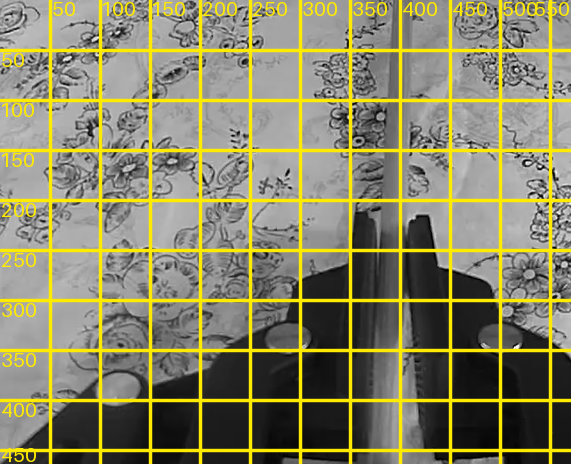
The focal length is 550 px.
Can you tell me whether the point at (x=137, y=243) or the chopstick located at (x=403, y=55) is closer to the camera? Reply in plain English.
That's the point at (x=137, y=243).

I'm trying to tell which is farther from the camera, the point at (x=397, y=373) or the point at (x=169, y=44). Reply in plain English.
I think the point at (x=169, y=44).

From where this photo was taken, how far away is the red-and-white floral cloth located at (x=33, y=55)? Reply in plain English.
That's 0.162 m.

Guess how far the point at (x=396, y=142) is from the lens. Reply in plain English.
0.141 m or so.

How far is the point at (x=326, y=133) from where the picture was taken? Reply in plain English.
Estimated at 0.147 m.

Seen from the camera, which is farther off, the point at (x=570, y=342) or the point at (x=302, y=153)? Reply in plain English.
The more distant is the point at (x=302, y=153).

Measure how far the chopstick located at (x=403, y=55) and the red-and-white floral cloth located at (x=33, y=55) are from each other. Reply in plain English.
Around 0.122 m.

